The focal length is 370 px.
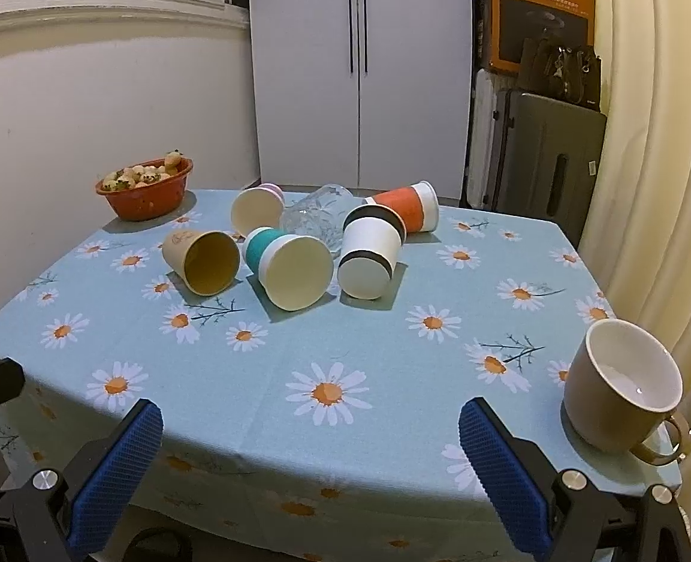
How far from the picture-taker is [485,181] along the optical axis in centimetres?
142.1

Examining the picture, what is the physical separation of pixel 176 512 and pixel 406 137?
162.8 cm

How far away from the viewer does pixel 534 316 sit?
1.189ft

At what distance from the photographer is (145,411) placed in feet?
0.300

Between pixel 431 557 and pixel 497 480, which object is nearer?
pixel 497 480

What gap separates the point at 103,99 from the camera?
2.426 ft

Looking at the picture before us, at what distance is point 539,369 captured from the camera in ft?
0.975

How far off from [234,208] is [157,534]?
0.552 meters

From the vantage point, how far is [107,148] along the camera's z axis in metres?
0.803

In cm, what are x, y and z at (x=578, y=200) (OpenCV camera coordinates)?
(82.0, -28.8, 107.9)

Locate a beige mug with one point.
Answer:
(622,391)

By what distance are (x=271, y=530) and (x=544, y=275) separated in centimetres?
44.2

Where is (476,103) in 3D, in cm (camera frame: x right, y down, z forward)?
(58.9, -78.2, 142.1)

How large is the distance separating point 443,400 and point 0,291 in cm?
83.9

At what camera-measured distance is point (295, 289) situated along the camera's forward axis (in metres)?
0.354

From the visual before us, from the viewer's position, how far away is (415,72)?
1415 millimetres

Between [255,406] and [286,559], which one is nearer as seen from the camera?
[255,406]

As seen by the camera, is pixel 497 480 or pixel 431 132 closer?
pixel 497 480
